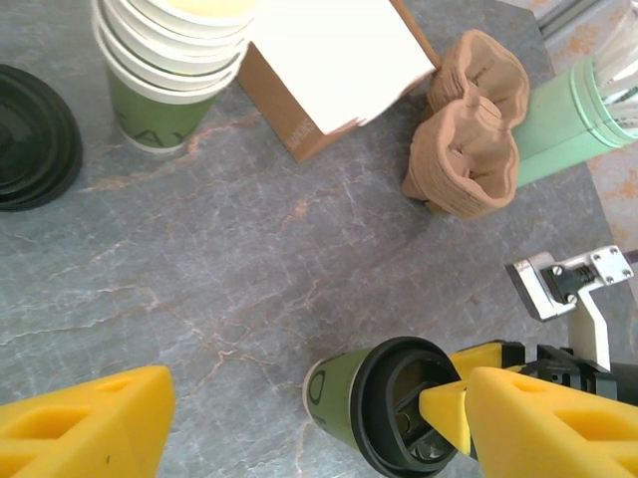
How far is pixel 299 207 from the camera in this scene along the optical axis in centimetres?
38.2

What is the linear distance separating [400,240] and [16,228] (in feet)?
1.12

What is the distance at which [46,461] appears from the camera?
0.180 feet

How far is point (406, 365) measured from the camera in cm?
25.1

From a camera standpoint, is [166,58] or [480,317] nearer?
[166,58]

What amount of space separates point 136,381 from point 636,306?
0.77m

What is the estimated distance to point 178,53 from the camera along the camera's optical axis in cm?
20.3

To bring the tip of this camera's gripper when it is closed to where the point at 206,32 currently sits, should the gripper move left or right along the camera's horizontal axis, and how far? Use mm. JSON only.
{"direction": "left", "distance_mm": 54}

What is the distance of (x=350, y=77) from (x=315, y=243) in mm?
170

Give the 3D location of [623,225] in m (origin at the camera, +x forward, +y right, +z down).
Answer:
(0.673, 0.536, -0.025)

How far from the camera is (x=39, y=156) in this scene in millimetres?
244

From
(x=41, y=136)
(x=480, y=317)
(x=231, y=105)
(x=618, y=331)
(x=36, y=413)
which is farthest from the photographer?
(x=618, y=331)

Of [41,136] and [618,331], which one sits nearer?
[41,136]

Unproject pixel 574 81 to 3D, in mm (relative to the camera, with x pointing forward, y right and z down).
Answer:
(411, 276, -168)

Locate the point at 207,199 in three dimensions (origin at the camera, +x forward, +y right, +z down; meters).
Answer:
(0.342, -0.093, -0.035)

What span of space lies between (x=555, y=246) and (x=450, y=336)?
0.26 metres

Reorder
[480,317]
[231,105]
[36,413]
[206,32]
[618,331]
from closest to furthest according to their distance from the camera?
1. [36,413]
2. [206,32]
3. [231,105]
4. [480,317]
5. [618,331]

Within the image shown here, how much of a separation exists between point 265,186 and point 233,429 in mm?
210

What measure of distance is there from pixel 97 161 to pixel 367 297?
268 millimetres

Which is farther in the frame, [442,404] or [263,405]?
[263,405]

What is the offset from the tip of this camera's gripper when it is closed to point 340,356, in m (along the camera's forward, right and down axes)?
(0.223, 0.020, 0.059)

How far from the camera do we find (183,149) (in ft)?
1.13

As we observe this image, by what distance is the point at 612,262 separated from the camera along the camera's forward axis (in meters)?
0.22

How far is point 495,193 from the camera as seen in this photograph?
40.4cm

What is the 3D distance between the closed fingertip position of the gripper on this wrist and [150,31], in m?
0.19

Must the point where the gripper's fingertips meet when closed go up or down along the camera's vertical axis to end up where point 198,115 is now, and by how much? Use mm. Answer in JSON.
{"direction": "up", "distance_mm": 126}

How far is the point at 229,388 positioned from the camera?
311 mm
